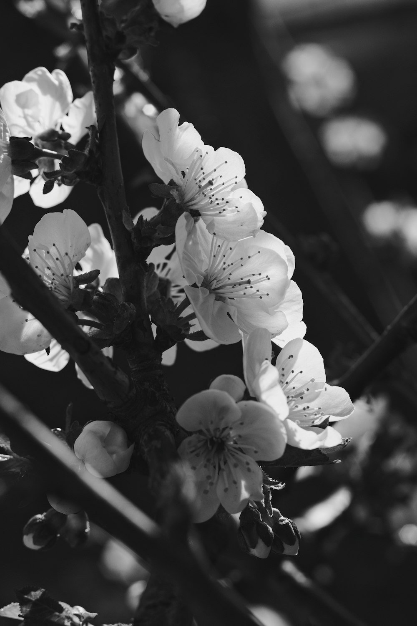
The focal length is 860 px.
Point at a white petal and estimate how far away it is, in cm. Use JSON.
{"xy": [171, 144], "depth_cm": 20.5}
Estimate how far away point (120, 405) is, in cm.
18.8
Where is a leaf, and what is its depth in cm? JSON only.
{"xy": [305, 456], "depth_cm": 19.1}
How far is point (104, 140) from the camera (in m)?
0.214
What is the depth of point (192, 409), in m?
0.183
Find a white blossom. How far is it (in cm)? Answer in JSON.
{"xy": [238, 282], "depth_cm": 21.0}
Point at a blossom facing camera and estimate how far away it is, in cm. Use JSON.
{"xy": [227, 449], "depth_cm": 19.3}
